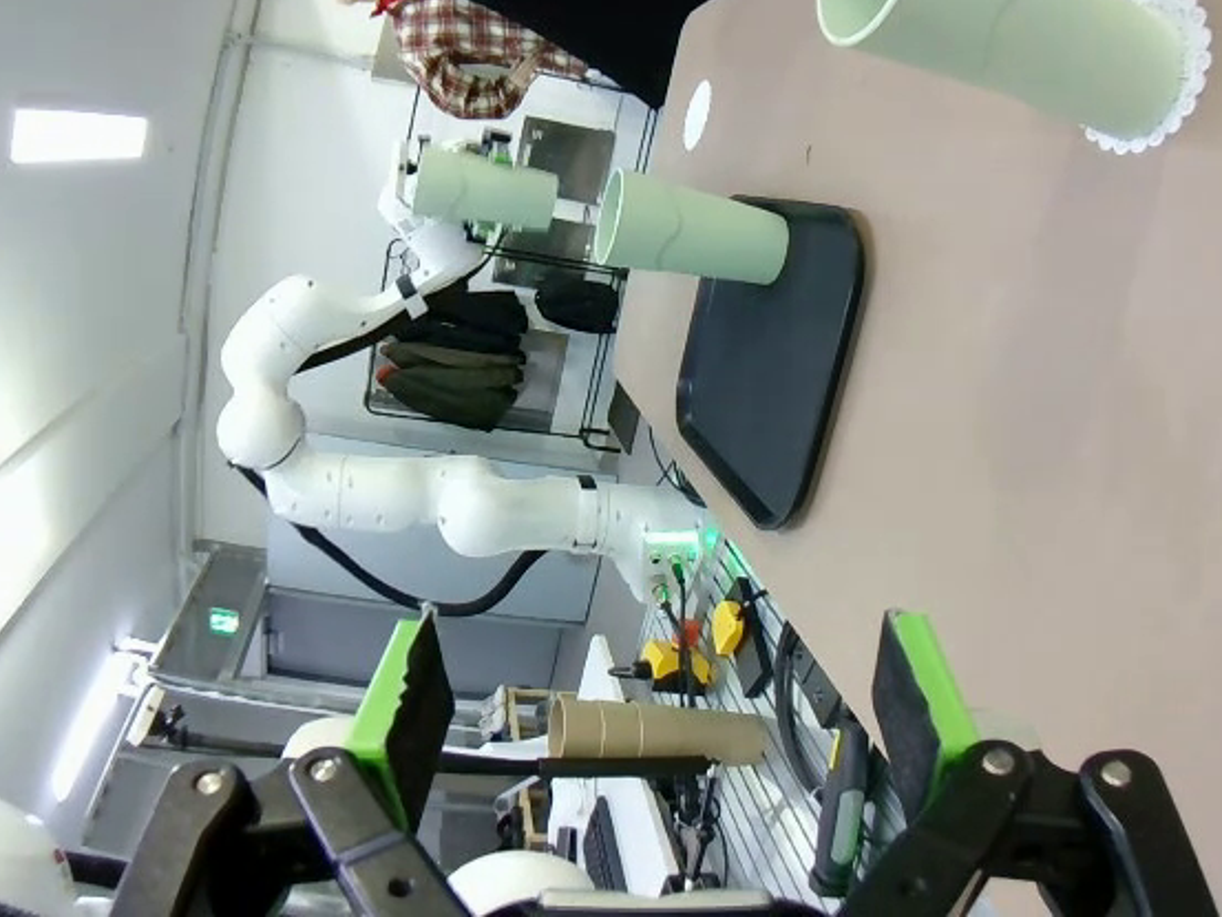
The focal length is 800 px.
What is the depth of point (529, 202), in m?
0.917
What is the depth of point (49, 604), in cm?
264.0
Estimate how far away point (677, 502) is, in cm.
117.4
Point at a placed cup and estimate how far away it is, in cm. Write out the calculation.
Location: (659, 226)
Edges: (598, 215), (786, 246)
Size in pixels = √((786 − 598)² + (246 − 215)²) = 191 px
True size ≈ 17.0 cm
Distance = focal length × true size / size in pixels = 800 × 17.0 / 191 = 71.2 cm
